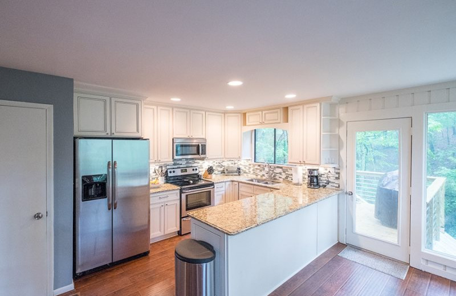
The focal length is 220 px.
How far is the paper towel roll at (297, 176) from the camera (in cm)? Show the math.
Opposite edges: (296, 165), (297, 184)
Real size ≈ 34.9 cm
Apparent size = √((297 − 296)² + (184 − 165)²) = 19 px
Distance from the camera = focal length × real size ÷ apparent size = 220 × 34.9 ÷ 19 = 404.1 cm
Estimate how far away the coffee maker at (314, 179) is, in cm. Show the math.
Opposite edges: (313, 168), (313, 188)
Real size ≈ 34.2 cm
Apparent size = 188 − 168 = 20 px
Distance from the camera = focal length × real size ÷ apparent size = 220 × 34.2 ÷ 20 = 376.2 cm
